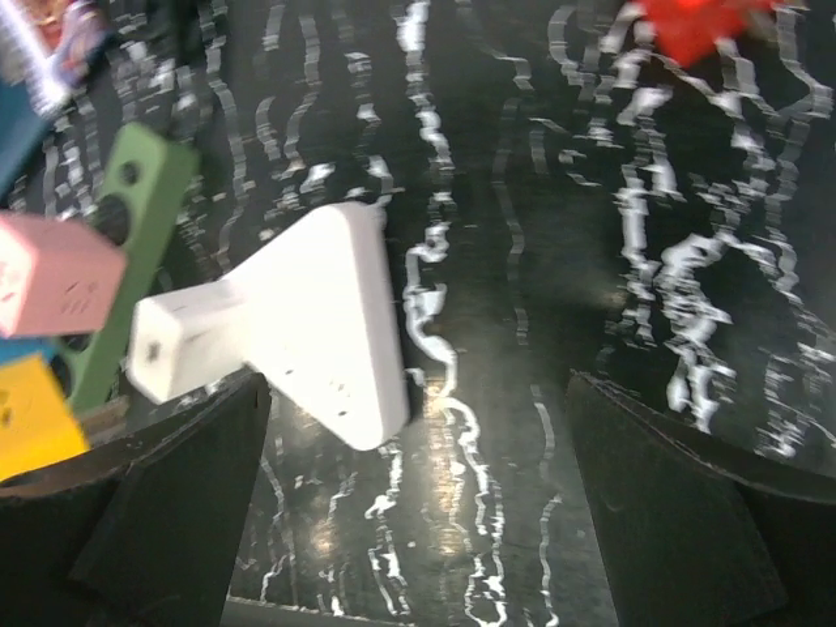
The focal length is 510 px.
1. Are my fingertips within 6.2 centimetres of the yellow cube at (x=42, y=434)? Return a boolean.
false
